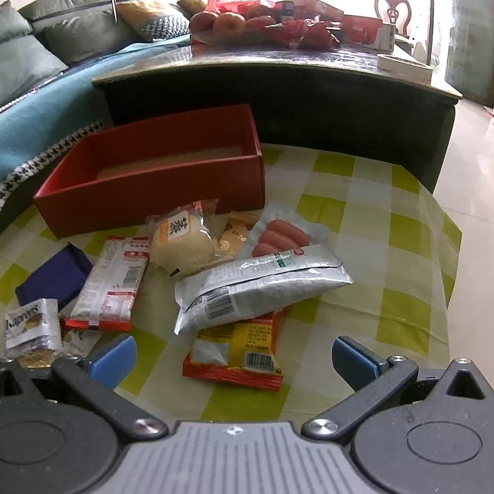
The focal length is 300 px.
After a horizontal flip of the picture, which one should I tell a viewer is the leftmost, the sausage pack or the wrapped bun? the sausage pack
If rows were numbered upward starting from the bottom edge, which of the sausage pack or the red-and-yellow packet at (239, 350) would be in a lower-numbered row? the red-and-yellow packet
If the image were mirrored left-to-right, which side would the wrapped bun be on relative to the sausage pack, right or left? right
